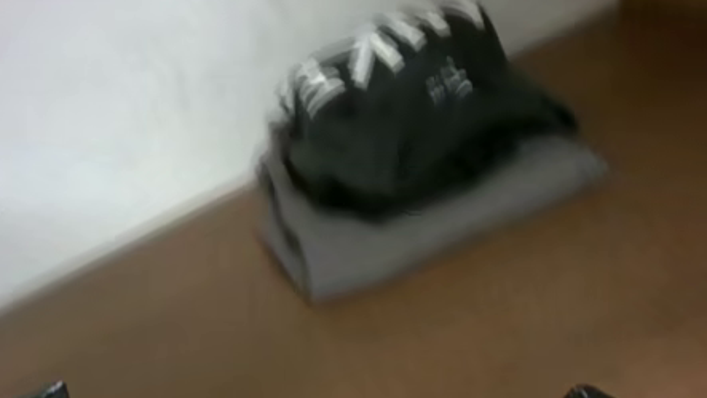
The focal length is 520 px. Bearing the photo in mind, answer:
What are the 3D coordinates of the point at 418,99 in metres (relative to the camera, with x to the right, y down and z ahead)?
(0.053, -0.081, 0.435)

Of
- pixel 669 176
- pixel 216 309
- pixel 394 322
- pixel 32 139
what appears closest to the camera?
pixel 394 322

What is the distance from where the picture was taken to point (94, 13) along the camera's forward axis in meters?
0.490

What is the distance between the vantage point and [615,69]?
0.564 metres

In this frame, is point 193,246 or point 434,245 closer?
point 434,245

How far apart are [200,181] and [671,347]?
48.7 centimetres

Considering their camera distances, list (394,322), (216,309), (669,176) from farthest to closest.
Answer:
1. (216,309)
2. (669,176)
3. (394,322)

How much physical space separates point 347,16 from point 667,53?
33.3 cm

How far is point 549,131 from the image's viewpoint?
0.454m

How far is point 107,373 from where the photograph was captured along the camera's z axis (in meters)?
0.437

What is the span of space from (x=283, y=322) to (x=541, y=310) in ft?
0.646

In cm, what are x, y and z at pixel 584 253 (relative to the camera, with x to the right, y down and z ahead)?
(16.4, 3.9, 38.0)

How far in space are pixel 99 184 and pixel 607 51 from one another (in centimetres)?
58.6

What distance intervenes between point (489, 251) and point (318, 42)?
310 millimetres

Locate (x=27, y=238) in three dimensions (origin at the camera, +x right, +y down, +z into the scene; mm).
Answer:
(-376, 46, 567)

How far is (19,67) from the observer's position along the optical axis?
19.23 inches

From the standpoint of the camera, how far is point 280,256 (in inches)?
17.87

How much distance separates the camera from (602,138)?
0.478 metres

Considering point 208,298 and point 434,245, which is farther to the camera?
point 208,298

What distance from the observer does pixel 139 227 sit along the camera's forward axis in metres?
0.609

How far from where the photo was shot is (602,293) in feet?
1.143

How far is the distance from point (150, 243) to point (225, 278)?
0.512 feet

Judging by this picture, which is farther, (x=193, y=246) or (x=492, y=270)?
(x=193, y=246)
